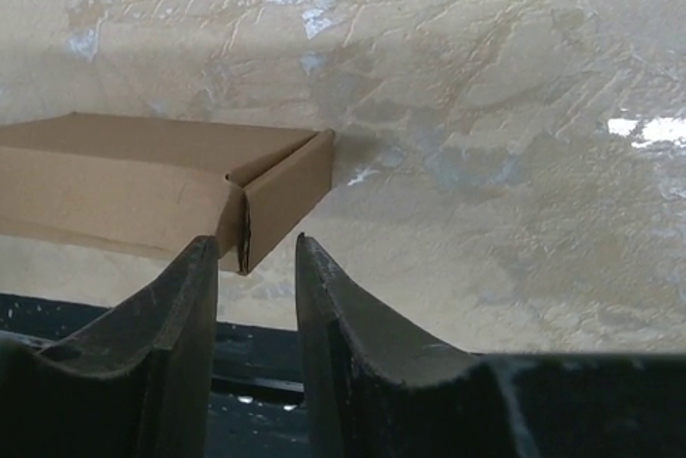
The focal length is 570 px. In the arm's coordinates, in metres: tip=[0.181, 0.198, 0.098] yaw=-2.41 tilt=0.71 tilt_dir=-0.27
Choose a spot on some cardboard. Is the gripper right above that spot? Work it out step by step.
Cardboard: at (139, 185)
Spot straight below the gripper: (352, 164)
Offset right in the picture: about -0.039 m
Offset up in the picture: about 0.010 m (as if seen from straight overhead; perspective puts the point's pixel below the landing spot)
Picture right, in the arm's axes = (cos(yaw), sin(yaw)) = (cos(-2.41), sin(-2.41)) = (-0.744, -0.668)
Picture up, in the arm's axes = (-sin(yaw), cos(yaw)) = (0.668, -0.744)
Move = offset right * picture right + offset up * picture up = -0.039 * (-0.744, -0.668) + 0.010 * (0.668, -0.744) = (0.036, 0.019) m
New position = tip + move = (0.181, 0.198) + (0.036, 0.019) = (0.217, 0.217) m
Length of the move = sqrt(0.036^2 + 0.019^2) = 0.041 m
Lined up (within 0.02 m)? 0.041 >= 0.02, so no
